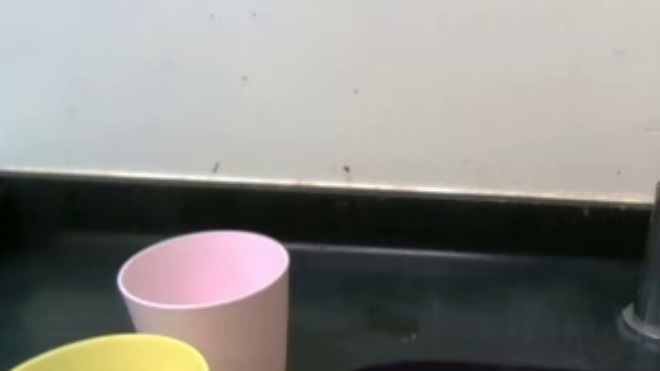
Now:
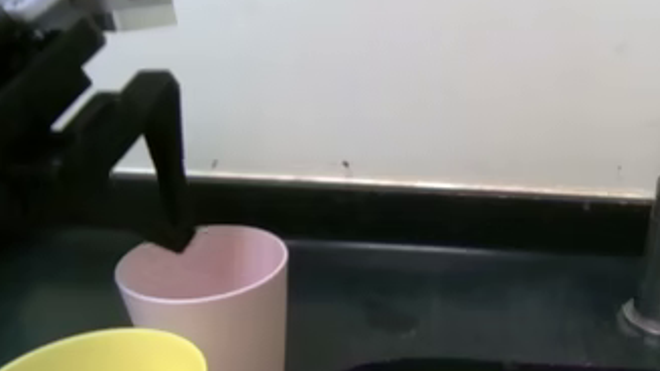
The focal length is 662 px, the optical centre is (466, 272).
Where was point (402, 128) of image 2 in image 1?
[403, 132]
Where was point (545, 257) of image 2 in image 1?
[545, 261]
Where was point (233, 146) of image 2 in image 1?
[234, 150]
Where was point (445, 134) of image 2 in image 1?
[445, 138]
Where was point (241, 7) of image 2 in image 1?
[242, 12]
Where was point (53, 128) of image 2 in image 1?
moved
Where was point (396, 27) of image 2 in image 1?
[397, 32]
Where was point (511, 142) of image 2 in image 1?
[511, 146]
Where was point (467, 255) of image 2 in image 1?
[467, 259]
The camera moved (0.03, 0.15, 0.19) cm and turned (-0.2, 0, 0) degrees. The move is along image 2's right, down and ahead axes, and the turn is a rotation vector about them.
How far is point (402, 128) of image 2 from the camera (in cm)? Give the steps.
In image 1: (403, 132)
Lens distortion: small
Without the rotation = (403, 132) rotated by (0.2, 0, 0) degrees = (403, 130)
Parallax in y = 130 - 128 = 2 px, too small to triangulate
Estimated depth ≈ 46.8 cm
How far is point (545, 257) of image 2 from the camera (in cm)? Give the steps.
In image 1: (545, 261)
Lens distortion: small
Without the rotation = (545, 261) rotated by (0.2, 0, 0) degrees = (545, 259)
Parallax in y = 259 - 257 = 2 px, too small to triangulate
Estimated depth ≈ 47.0 cm
